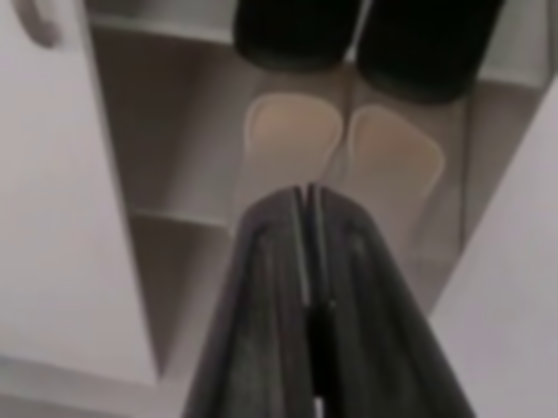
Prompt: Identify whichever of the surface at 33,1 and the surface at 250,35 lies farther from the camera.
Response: the surface at 250,35

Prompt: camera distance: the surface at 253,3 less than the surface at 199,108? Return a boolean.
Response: true

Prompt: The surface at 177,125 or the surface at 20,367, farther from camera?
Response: the surface at 20,367

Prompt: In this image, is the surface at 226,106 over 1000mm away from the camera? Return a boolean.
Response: false

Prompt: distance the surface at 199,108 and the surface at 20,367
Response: about 440mm

